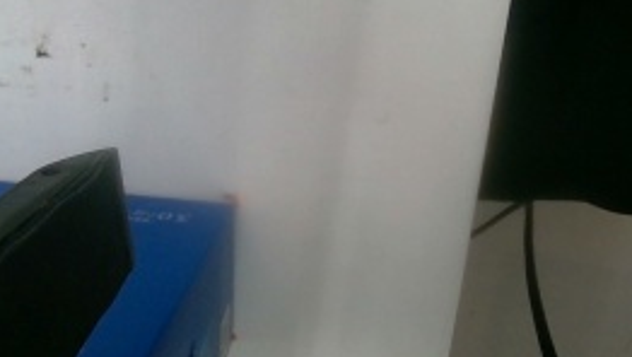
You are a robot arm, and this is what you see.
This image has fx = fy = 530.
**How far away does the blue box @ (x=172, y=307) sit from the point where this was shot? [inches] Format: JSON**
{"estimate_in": 8.5}

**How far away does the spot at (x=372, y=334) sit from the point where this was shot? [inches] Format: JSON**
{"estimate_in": 13.6}

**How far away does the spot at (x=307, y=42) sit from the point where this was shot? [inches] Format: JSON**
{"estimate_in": 11.3}

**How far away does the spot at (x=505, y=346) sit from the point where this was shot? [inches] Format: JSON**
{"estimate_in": 43.4}

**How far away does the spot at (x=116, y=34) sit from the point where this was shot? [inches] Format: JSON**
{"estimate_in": 11.5}

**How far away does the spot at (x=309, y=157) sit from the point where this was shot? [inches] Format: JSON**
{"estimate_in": 12.2}

